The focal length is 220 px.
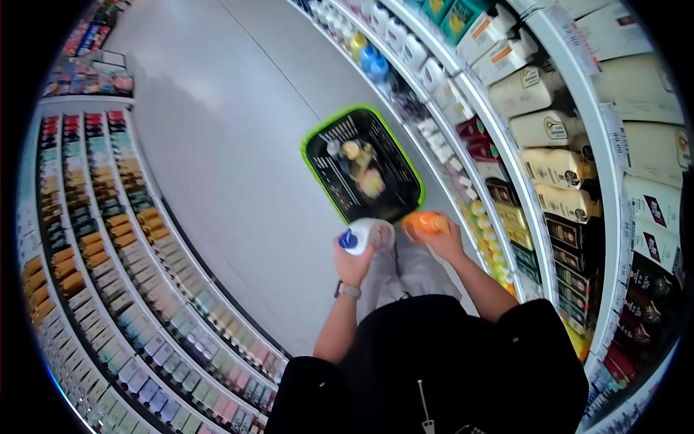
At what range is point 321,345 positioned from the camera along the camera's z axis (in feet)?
1.41

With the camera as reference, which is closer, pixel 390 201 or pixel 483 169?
pixel 483 169

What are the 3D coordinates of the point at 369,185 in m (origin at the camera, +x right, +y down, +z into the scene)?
(0.064, -0.187, 1.158)

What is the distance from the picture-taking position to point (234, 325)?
132.3cm

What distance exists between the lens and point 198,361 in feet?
3.02

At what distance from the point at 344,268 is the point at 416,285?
0.24 metres

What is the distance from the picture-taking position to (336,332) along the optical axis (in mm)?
430

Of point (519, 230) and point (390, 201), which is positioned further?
point (390, 201)

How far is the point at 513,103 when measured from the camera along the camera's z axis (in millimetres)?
336

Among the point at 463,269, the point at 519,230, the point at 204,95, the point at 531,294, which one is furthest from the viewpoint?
the point at 204,95

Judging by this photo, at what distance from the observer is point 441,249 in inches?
19.65

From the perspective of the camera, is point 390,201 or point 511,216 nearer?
point 511,216

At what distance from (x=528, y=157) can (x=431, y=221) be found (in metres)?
0.31

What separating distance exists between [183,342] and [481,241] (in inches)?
74.80

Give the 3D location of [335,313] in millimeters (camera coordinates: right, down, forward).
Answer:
(-48, 201, 456)

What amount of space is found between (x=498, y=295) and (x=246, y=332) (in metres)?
1.62

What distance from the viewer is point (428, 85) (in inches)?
25.37

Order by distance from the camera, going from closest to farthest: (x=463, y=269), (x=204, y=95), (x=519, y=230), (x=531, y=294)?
(x=463, y=269) < (x=519, y=230) < (x=531, y=294) < (x=204, y=95)

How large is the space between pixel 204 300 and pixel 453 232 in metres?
1.59

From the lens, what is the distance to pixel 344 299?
0.48 meters

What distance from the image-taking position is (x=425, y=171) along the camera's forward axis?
1240 mm

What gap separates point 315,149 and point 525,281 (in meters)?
1.20

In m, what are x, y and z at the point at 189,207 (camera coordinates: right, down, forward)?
(-1.244, -0.100, 1.306)
